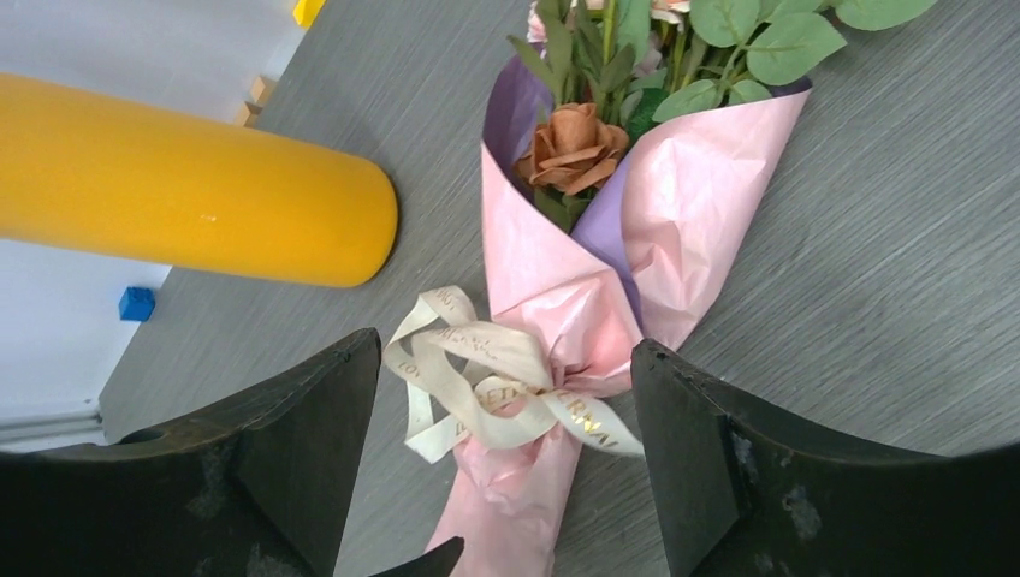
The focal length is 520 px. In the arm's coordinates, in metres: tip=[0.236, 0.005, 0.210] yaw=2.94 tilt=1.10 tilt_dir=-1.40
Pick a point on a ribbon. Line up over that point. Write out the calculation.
Ribbon: pixel (493, 387)
Spot straight below the gripper: (705, 344)
Offset right in the picture ≈ -0.111 m
Offset up in the picture ≈ -0.028 m
Picture right, in the arm's axes = (cos(yaw), sin(yaw)) = (cos(2.94), sin(2.94)) = (-0.980, 0.200)
Picture up, in the arm's axes = (-sin(yaw), cos(yaw)) = (-0.200, -0.980)
Move = offset right × picture right + offset up × picture up = -0.111 × (-0.980, 0.200) + (-0.028) × (-0.200, -0.980) = (0.114, 0.005) m
New position = tip + move = (0.236, 0.005) + (0.114, 0.005) = (0.350, 0.010) m
Length of the move = √(0.114² + 0.005²) = 0.114 m
Already lined up (within 0.02 m)? 0.114 ≥ 0.02, so no
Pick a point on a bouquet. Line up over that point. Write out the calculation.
Bouquet: pixel (650, 95)
Spot straight below the gripper: (705, 344)
Offset right in the picture ≈ -0.010 m
Offset up in the picture ≈ 0.138 m
Picture right, in the arm's axes = (cos(yaw), sin(yaw)) = (cos(2.94), sin(2.94)) = (-0.980, 0.200)
Picture up, in the arm's axes = (-sin(yaw), cos(yaw)) = (-0.200, -0.980)
Move = offset right × picture right + offset up × picture up = -0.010 × (-0.980, 0.200) + 0.138 × (-0.200, -0.980) = (-0.018, -0.137) m
New position = tip + move = (0.236, 0.005) + (-0.018, -0.137) = (0.218, -0.132) m
Length of the move = √((-0.018)² + (-0.137)²) = 0.138 m
Already lined up (within 0.02 m)? 0.138 ≥ 0.02, so no
